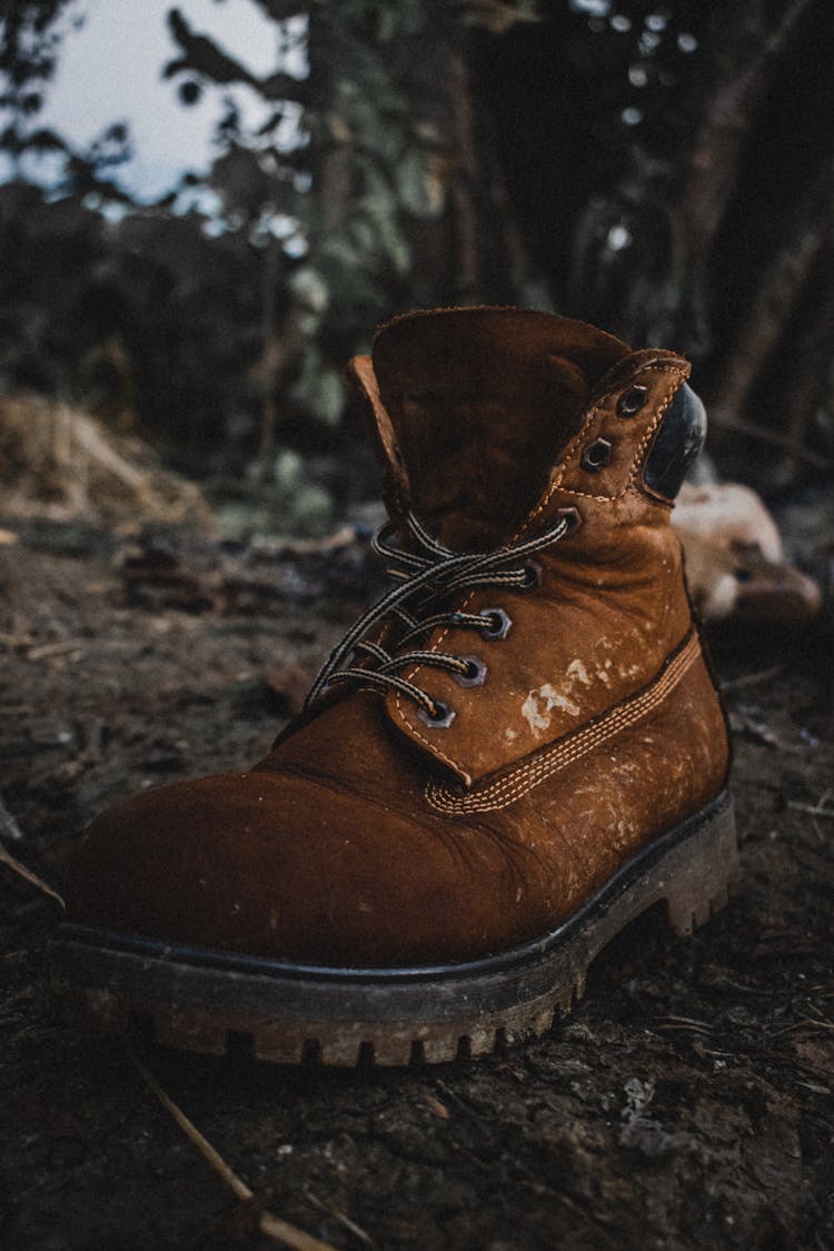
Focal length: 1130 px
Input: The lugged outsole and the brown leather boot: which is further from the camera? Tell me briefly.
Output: I think the brown leather boot.
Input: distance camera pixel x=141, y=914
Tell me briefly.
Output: Around 275 mm.
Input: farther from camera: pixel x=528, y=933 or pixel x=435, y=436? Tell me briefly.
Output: Looks like pixel x=435, y=436.
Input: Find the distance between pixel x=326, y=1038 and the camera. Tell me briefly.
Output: It's roughly 277 mm from the lens.
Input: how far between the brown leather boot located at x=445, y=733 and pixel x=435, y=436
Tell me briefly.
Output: Around 105 mm.
